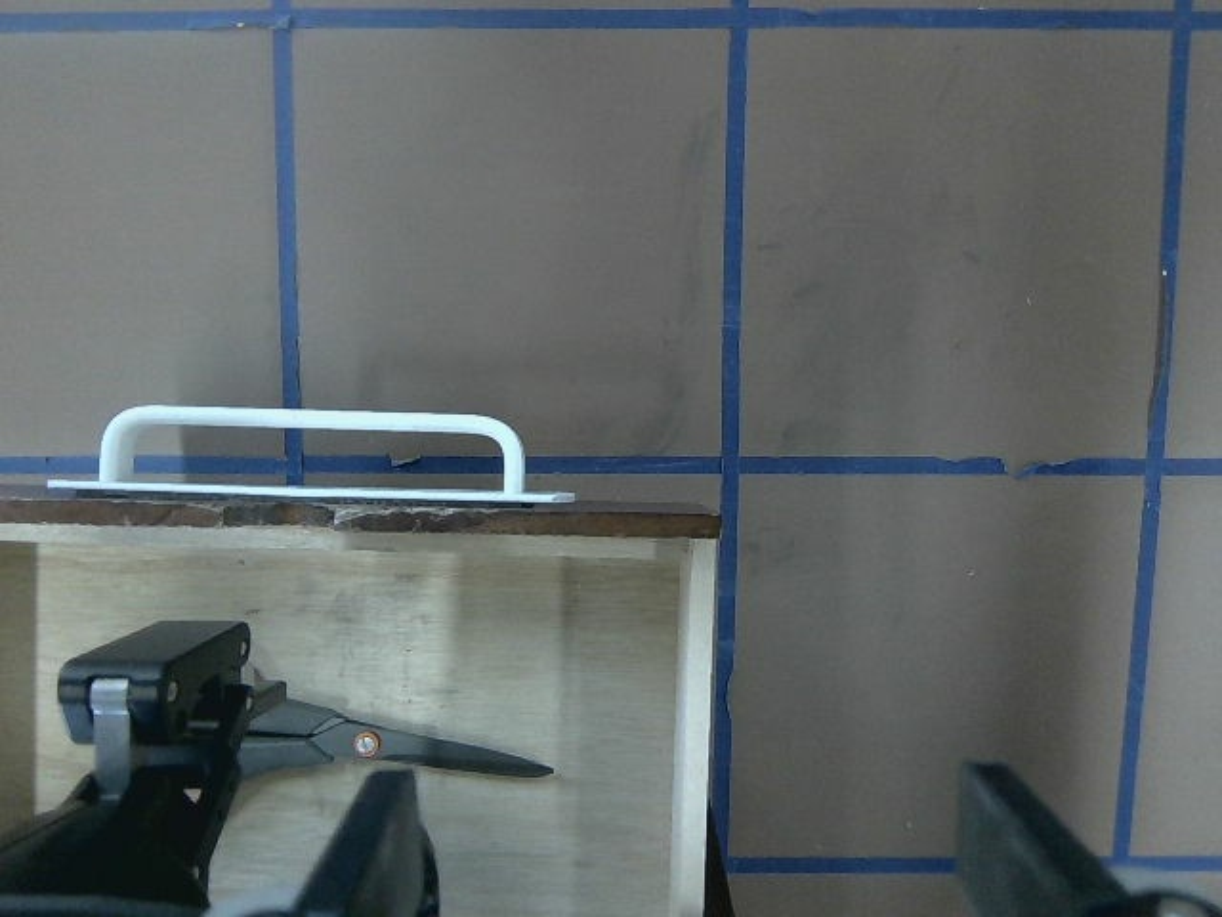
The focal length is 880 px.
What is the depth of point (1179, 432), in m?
0.493
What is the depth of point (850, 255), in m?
0.482
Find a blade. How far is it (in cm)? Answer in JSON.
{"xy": [379, 744], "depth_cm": 37.9}
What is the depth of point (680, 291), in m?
0.484
